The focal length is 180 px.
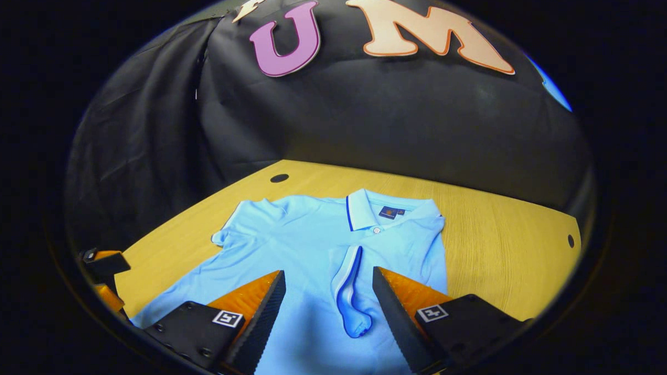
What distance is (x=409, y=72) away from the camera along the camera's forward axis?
0.906 ft

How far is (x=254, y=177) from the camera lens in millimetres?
531

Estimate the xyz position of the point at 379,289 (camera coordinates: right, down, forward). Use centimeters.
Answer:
(3.8, 9.3, 11.7)

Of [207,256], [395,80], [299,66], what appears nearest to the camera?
[207,256]

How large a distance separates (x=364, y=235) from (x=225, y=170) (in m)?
0.738

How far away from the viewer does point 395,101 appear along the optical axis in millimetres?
335

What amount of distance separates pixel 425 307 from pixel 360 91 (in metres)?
0.441

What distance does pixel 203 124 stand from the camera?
592mm

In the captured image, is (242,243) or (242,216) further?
(242,216)

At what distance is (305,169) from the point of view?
53.9cm

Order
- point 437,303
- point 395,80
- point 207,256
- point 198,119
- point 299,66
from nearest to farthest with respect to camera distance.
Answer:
point 437,303, point 207,256, point 395,80, point 299,66, point 198,119

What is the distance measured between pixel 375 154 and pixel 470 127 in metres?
0.257

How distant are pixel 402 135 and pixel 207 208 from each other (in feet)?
1.777

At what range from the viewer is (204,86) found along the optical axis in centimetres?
49.7

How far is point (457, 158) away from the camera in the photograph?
33.1 centimetres

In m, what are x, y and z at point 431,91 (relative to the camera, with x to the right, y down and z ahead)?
(0.209, -0.236, 0.279)

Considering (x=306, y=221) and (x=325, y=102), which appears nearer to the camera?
(x=306, y=221)

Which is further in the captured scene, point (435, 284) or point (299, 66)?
point (299, 66)

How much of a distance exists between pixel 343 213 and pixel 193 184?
744 mm

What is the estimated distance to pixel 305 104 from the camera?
1.429ft

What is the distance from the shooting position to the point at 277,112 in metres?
0.488

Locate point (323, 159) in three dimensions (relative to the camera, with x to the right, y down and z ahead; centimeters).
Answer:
(-3.1, -9.8, 53.0)

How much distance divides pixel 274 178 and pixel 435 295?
0.499m
